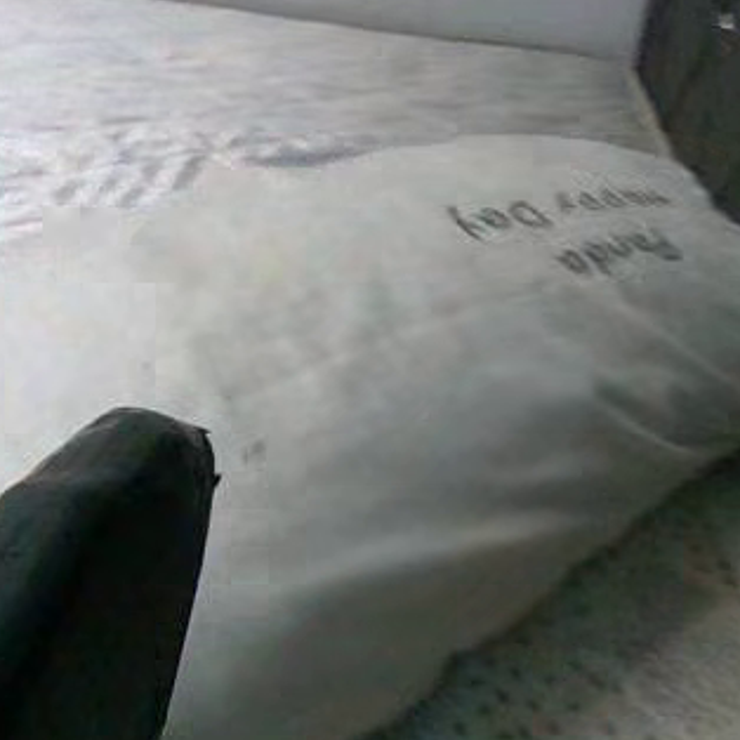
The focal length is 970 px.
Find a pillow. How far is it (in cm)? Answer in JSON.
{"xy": [460, 354], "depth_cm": 41.6}
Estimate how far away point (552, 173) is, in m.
0.562
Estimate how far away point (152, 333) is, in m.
0.382
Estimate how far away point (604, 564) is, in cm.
53.4
